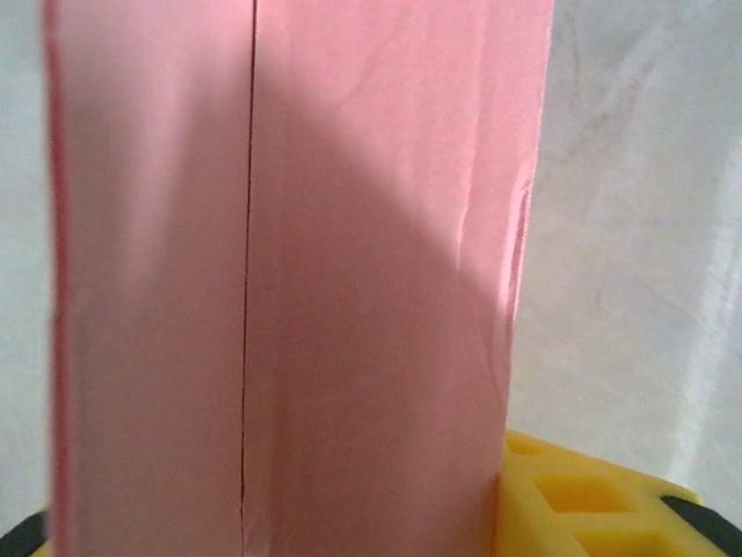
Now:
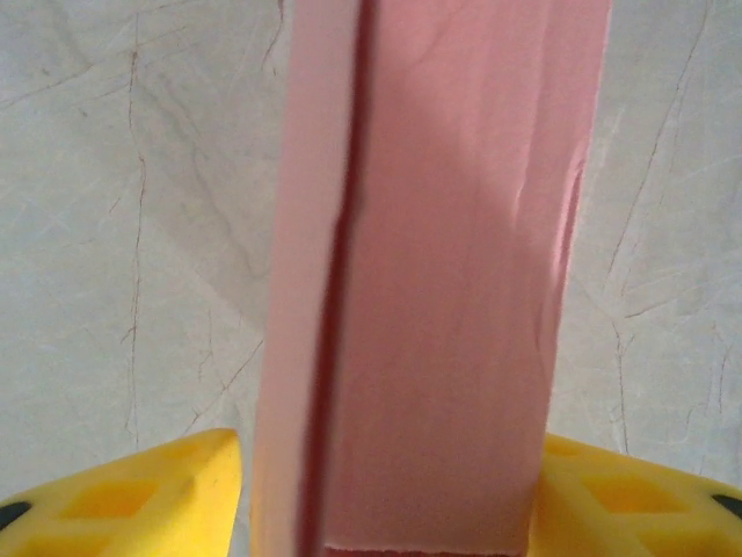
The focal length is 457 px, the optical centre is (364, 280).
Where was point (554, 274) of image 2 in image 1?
moved
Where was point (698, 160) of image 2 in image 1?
out of view
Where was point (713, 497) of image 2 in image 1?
on the gripper
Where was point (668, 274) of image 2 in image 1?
out of view
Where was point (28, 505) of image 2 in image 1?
on the gripper
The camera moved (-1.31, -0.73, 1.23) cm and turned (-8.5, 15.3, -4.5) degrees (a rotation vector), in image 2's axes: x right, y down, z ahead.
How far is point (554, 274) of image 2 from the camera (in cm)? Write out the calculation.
Match in image 1: it moved, so can't triangulate
Depth by eye ≈ 6.8 cm
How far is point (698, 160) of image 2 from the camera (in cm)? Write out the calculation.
Match in image 1: out of view, so can't triangulate
Depth by eye ≈ 16.3 cm
